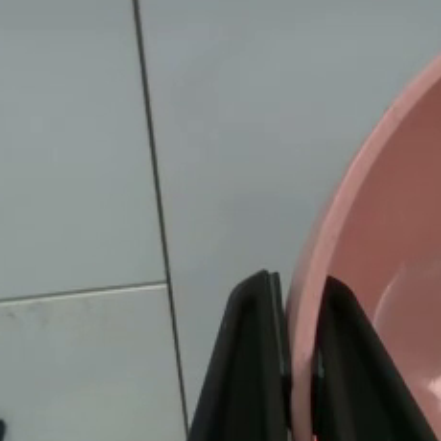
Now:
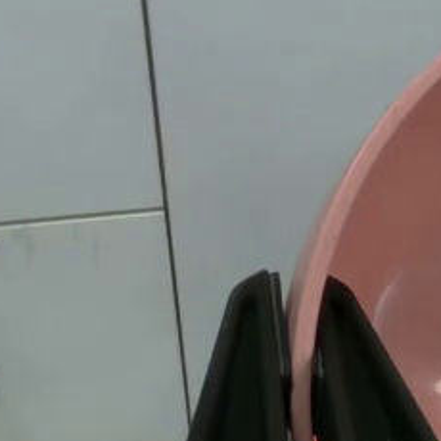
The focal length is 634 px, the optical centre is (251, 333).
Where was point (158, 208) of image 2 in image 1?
[161, 281]
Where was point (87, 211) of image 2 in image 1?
[96, 287]
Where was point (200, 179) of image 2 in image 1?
[199, 256]
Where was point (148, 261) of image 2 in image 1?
[152, 328]
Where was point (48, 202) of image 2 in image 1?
[61, 280]
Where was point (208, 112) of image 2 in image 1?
[206, 200]
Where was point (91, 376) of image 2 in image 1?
[99, 429]
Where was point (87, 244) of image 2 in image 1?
[96, 315]
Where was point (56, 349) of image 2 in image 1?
[67, 406]
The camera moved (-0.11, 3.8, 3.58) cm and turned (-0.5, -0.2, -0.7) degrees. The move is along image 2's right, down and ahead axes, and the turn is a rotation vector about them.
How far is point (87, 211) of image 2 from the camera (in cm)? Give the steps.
Match in image 1: (96, 287)
Lens distortion: small
Corrected for the turn = (96, 287) rotated by (0.5, 0.2, 0.7) degrees = (99, 280)
Disparity in y = 280 - 211 = 69 px
Pixels from centre = 280 - 333 = -53 px
Depth = (focal length * move down - pixels from centre * move ahead) / disparity = (634 * 3.8 - (-53) * 3.58) / 69 = (2409.2 - (-189.74)) / 69 = 2598.94 / 69 = 37.7 cm
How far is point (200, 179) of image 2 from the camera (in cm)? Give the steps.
Match in image 1: (199, 256)
Lens distortion: small
Corrected for the turn = (199, 256) rotated by (0.5, 0.2, 0.7) degrees = (202, 250)
Disparity in y = 250 - 179 = 71 px
Pixels from centre = 250 - 333 = -83 px
Depth = (focal length * move down - pixels from centre * move ahead) / disparity = (634 * 3.8 - (-83) * 3.58) / 71 = (2409.2 - (-297.14)) / 71 = 2706.34 / 71 = 38.1 cm
